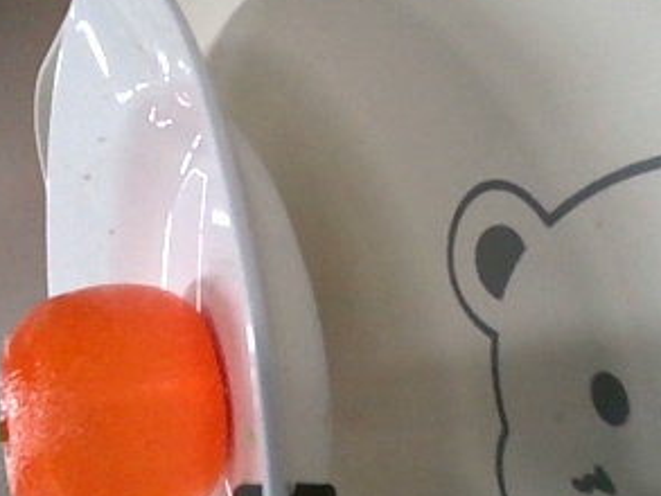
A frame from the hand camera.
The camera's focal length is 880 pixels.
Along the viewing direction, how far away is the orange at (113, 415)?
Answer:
23.1 cm
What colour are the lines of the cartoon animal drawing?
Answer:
Dark grey
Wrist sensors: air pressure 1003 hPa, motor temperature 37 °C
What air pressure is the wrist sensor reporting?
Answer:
1003 hPa
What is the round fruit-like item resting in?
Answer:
A glossy white dish
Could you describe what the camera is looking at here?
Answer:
A glossy white dish on the left holds a bright orange, rounded item that looks like a fruit. To its right is a pale cream surface printed with the dark outline of a cartoon bear, which is cut off by the edge of the photo.
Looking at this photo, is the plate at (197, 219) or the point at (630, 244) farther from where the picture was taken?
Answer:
the plate at (197, 219)
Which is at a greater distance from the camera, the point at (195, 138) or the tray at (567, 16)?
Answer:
the point at (195, 138)
